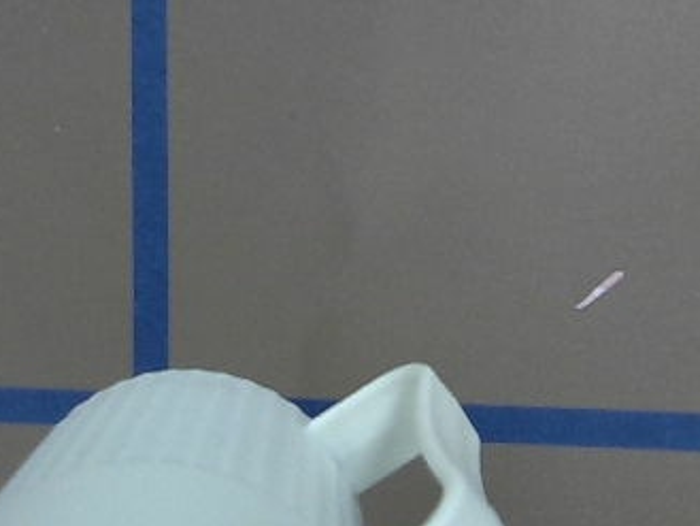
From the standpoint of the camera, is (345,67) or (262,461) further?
(345,67)

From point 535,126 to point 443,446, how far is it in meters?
0.109

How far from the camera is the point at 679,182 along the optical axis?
259mm

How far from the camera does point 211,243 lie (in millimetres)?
264

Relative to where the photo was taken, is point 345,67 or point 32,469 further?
point 345,67

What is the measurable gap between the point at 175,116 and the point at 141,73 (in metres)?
0.015

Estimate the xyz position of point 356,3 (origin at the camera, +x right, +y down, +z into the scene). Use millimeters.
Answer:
(2, -69, 259)

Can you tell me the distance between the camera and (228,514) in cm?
14.0

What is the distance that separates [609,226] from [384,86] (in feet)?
0.227

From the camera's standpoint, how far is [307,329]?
265mm

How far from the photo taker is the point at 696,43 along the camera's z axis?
257mm

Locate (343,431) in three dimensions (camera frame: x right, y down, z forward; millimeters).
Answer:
(-1, 31, 185)

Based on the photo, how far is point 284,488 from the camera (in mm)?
154

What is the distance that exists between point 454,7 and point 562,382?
102mm

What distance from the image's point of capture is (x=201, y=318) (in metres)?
0.265

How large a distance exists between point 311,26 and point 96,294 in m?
0.093

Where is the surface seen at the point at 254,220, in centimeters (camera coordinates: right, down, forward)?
(-2.6, -1.1, 26.3)

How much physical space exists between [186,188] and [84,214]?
29 millimetres

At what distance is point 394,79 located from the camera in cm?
26.0

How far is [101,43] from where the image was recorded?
0.262 m

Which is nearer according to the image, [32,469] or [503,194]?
[32,469]
